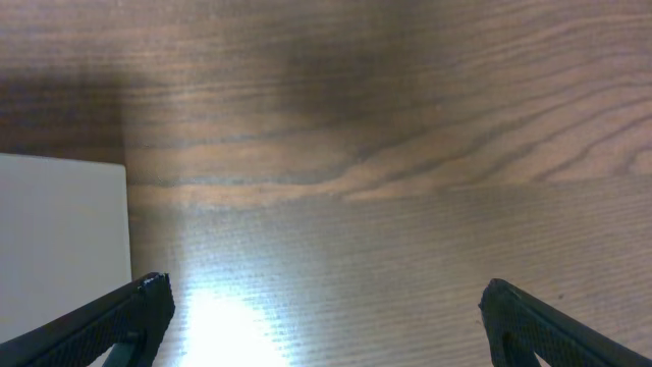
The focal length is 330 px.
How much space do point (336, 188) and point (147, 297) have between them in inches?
6.20

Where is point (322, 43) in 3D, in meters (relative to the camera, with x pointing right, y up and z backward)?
(0.000, 0.097, -0.230)

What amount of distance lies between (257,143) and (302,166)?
3.4 cm

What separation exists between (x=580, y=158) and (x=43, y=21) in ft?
1.270

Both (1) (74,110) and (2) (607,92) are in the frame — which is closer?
(1) (74,110)

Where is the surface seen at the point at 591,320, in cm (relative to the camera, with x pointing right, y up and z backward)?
(20.1, -10.3, -24.5)

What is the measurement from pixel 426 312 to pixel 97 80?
275 mm

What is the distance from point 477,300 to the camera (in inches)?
9.34

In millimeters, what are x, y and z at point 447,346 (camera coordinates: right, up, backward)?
(89, -117, -235)

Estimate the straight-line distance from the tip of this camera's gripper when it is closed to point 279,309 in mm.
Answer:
144

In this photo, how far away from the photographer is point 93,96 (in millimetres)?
217

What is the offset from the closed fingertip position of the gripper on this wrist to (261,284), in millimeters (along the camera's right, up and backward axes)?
(-42, -35, -130)

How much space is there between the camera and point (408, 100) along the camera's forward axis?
0.235m

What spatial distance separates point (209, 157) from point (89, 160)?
3.06 inches

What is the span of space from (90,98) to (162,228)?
98 millimetres

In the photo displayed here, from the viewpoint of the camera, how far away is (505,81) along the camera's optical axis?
24.1 centimetres

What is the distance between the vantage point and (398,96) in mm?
234

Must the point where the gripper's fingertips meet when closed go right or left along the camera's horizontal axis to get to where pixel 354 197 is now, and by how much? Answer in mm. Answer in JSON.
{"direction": "right", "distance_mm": 22}

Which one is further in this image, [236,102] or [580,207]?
[580,207]

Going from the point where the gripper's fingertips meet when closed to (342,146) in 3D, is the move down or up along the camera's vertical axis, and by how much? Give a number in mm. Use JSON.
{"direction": "up", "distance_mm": 60}

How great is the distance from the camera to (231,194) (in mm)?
224

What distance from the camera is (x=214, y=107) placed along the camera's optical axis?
0.223 m

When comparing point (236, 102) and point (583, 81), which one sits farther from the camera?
point (583, 81)

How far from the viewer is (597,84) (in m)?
0.247

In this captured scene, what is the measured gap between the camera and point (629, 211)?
248 millimetres
